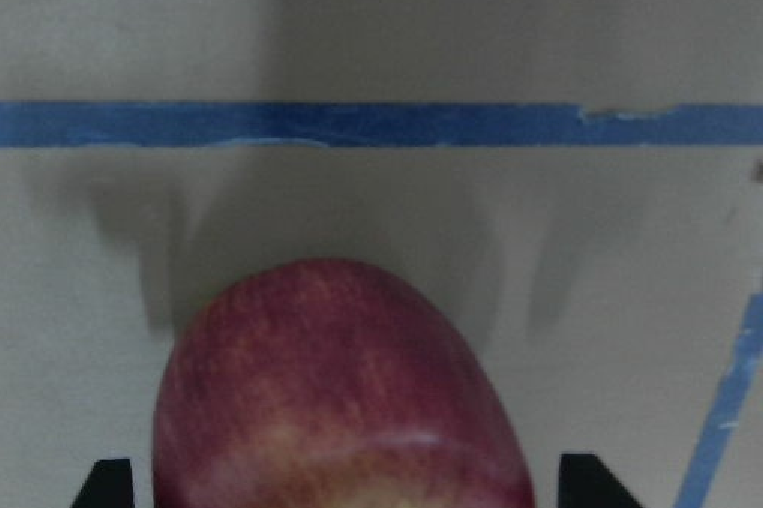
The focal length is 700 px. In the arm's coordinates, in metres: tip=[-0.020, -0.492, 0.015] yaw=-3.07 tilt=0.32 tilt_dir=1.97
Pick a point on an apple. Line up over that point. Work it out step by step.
Apple: pixel (335, 442)
Where the gripper would land: (324, 402)
Error right in the picture ~ -0.007 m
Error up in the picture ~ 0.040 m, after correcting for the viewing angle (in raw pixels, the point is below the landing spot)
Picture right, in the arm's axes = (cos(yaw), sin(yaw)) = (cos(-3.07), sin(-3.07)) = (-0.997, -0.072)
Picture up, in the arm's axes = (-sin(yaw), cos(yaw)) = (0.072, -0.997)
Move = error right * picture right + error up * picture up = -0.007 * (-0.997, -0.072) + 0.040 * (0.072, -0.997) = (0.010, -0.039) m
New position = tip + move = (-0.020, -0.492) + (0.010, -0.039) = (-0.010, -0.531) m
Length of the move = sqrt(0.010**2 + (-0.039)**2) = 0.040 m
Lined up to begin with (within 0.02 m)? 0.040 >= 0.02, so no
